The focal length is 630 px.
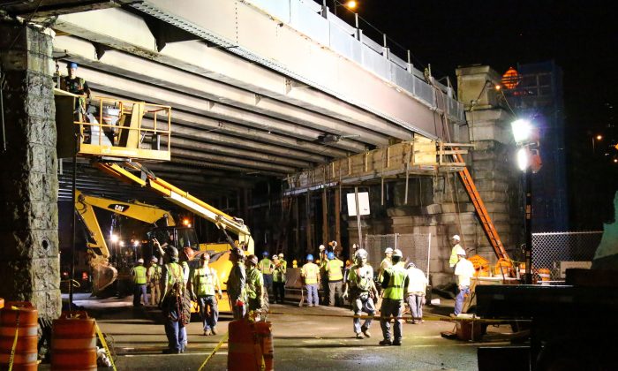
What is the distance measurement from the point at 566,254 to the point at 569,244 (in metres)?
2.29

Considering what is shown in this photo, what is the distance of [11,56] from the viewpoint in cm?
1020

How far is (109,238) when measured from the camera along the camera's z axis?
103 ft

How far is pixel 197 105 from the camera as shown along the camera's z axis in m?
18.5

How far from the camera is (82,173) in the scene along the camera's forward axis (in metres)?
28.1

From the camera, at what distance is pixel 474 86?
2547 centimetres

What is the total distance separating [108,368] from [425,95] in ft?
52.3

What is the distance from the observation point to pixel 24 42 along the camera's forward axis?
10.3m

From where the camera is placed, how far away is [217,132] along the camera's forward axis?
22766mm

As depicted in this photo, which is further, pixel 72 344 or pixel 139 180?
pixel 139 180

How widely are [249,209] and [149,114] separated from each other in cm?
1872

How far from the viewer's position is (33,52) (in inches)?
410

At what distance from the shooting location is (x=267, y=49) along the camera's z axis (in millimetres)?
14914

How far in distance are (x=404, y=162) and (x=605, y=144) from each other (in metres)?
23.5

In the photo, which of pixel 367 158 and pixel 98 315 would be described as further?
pixel 367 158

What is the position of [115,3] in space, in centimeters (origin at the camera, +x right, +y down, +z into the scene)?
(-320, -301, 1034)

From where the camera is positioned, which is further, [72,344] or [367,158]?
[367,158]

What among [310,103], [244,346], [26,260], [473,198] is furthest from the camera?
[473,198]

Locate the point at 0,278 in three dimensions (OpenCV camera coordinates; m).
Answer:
(-4.90, 1.48, 9.93)

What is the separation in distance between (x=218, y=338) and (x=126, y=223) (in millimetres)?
17228

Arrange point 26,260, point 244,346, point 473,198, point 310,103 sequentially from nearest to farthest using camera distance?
point 244,346 < point 26,260 < point 310,103 < point 473,198

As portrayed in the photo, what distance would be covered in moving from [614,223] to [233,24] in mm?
9450

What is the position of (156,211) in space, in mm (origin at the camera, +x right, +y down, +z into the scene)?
(-6558, 1122, 26922)
